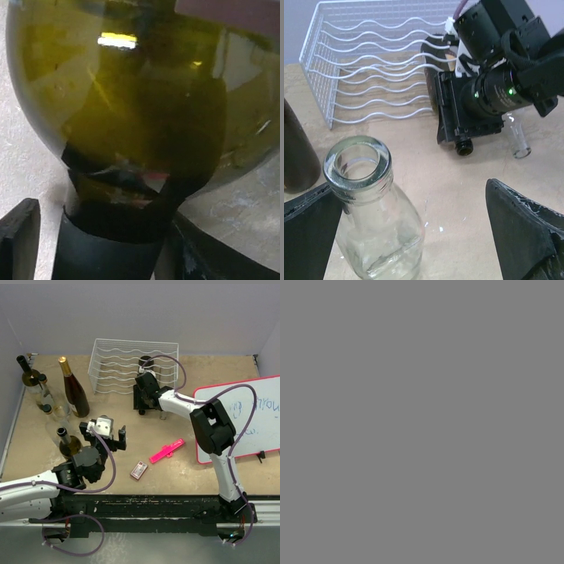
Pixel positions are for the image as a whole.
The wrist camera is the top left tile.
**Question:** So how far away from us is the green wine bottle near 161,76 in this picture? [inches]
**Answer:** About 3.2 in from the camera.

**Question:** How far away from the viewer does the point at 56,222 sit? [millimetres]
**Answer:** That's 157 mm.

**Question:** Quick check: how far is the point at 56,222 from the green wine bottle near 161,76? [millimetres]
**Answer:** roughly 96 mm

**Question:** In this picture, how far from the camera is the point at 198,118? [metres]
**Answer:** I'd estimate 0.087 m.

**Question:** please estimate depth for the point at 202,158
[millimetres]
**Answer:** Its depth is about 92 mm.

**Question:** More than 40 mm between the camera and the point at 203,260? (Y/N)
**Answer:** Y.

